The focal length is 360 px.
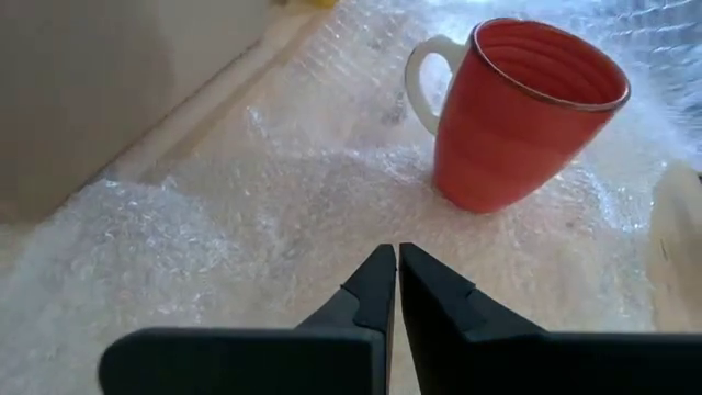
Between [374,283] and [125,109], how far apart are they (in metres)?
0.227

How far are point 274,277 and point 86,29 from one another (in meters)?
0.163

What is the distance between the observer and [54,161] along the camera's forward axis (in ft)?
0.643

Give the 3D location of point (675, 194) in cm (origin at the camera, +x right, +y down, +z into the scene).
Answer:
(28.0, -0.6, 30.6)

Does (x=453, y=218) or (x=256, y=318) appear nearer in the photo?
(x=256, y=318)

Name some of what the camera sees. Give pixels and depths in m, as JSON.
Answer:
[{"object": "red mug", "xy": [516, 122], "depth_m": 0.184}]

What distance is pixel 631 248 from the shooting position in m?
0.259

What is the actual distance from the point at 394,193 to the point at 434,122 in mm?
98

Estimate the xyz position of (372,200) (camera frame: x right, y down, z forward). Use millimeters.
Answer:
(13, -1, 249)

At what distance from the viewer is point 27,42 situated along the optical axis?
6.26 inches

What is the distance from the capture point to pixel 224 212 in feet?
0.733

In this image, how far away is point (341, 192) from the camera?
0.816 feet

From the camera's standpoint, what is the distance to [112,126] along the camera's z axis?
0.223 metres

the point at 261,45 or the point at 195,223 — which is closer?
the point at 195,223

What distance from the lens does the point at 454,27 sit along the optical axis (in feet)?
1.465

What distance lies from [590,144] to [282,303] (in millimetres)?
319

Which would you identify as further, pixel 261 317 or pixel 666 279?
pixel 666 279

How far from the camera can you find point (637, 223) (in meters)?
0.276
